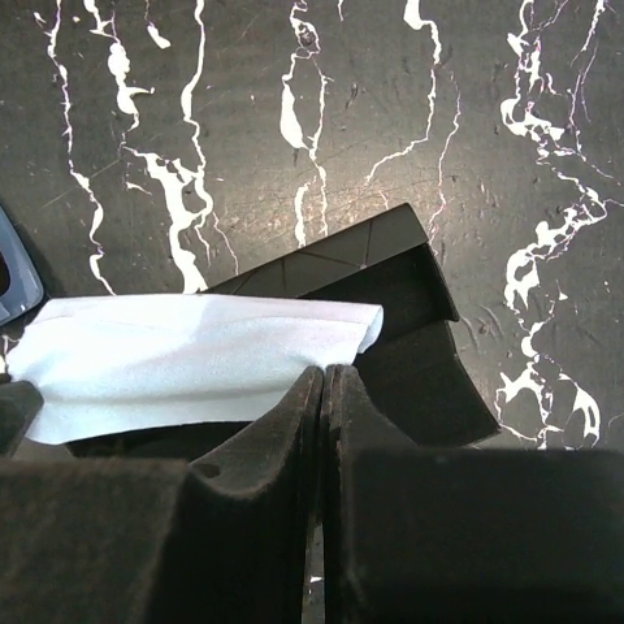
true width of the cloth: 4.5 cm.
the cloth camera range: 17.9 cm.
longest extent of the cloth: 13.0 cm.
